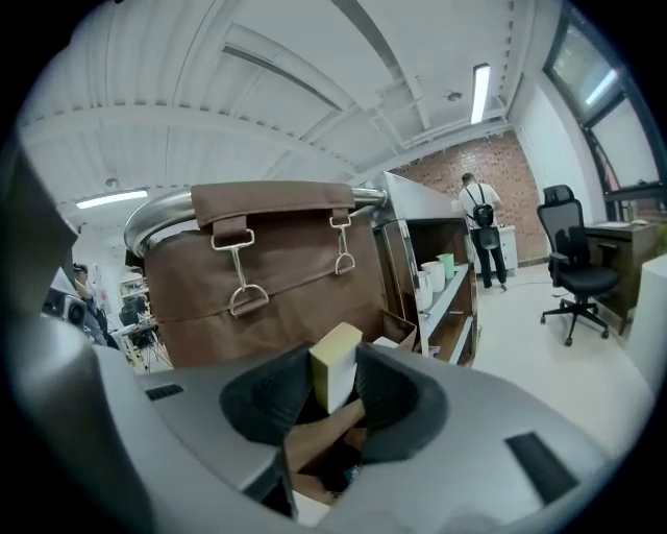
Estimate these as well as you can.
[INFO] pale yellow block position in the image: 334,360
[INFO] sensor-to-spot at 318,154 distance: 2.444 metres
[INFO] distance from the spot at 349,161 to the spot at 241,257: 3.718 metres
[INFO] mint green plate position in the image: Not found
